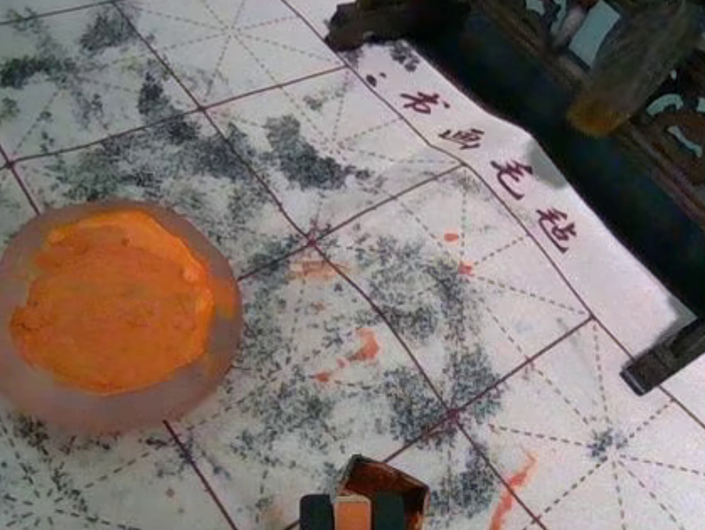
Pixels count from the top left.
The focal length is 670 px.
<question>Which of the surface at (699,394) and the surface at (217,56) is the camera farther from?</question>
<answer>the surface at (217,56)</answer>
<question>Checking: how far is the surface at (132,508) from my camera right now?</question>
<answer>about 21.6 centimetres</answer>
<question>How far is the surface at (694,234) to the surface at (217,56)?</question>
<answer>about 27.8 centimetres</answer>
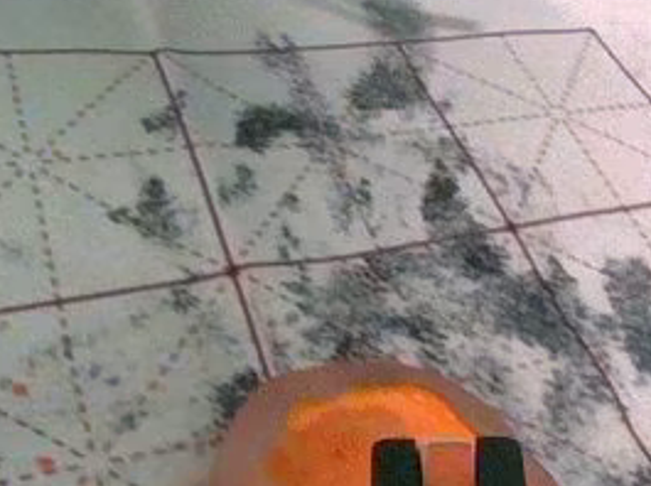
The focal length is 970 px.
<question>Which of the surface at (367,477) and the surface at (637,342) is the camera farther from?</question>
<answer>the surface at (637,342)</answer>
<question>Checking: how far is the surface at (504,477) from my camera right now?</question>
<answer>about 15.0 centimetres</answer>
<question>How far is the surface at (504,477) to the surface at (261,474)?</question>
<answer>about 9.6 centimetres</answer>
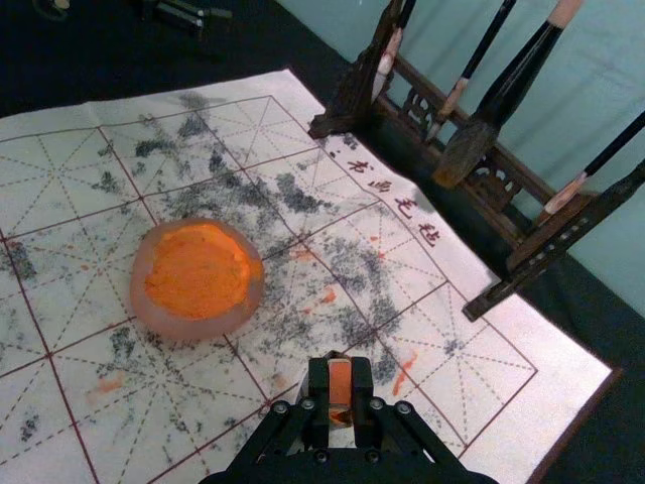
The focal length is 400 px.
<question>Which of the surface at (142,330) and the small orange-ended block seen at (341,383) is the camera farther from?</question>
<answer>the surface at (142,330)</answer>
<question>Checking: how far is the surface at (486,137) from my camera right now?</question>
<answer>about 30.5 centimetres</answer>
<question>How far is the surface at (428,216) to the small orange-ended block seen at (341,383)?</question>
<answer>about 28.1 centimetres</answer>
